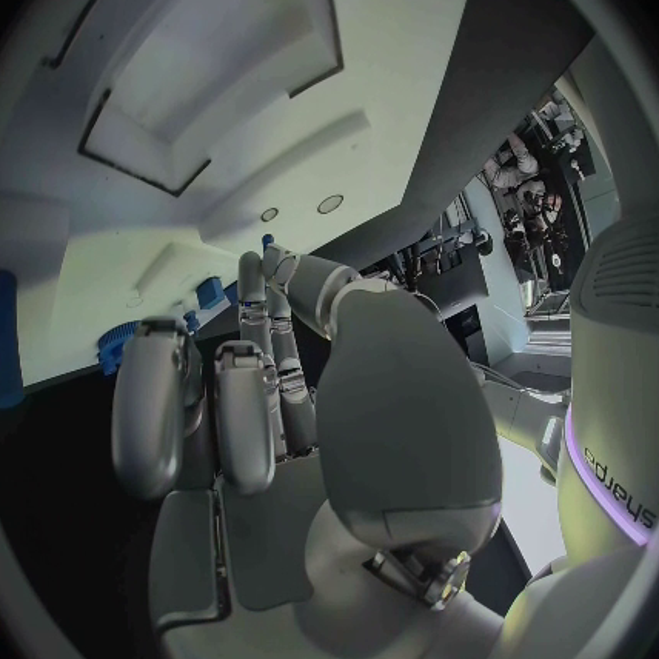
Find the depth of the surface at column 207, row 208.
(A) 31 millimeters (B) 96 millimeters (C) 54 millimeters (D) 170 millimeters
B
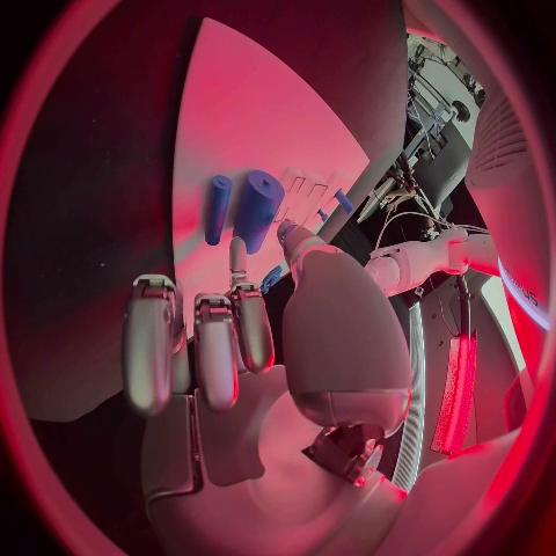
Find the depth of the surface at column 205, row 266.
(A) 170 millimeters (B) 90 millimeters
A
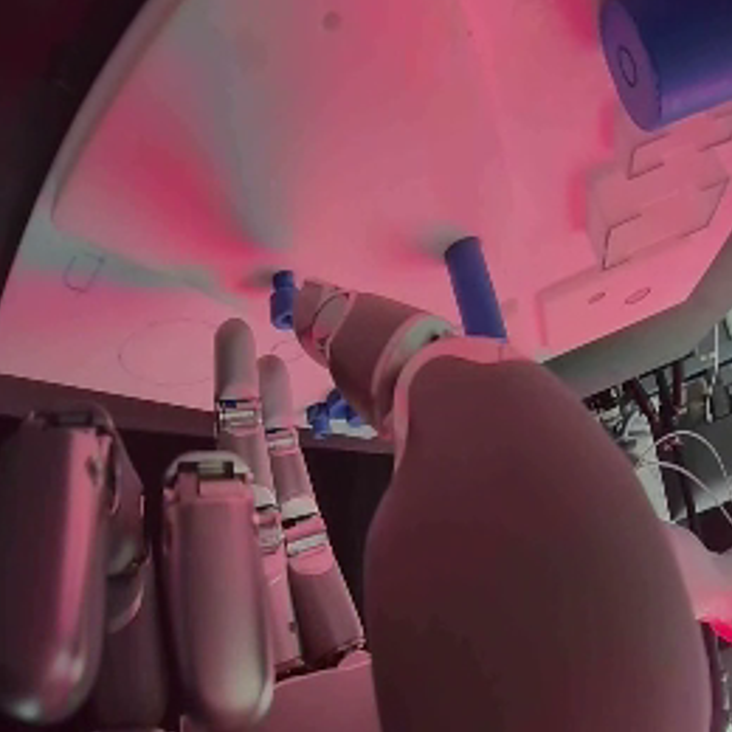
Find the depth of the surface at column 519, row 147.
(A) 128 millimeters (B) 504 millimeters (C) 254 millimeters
A
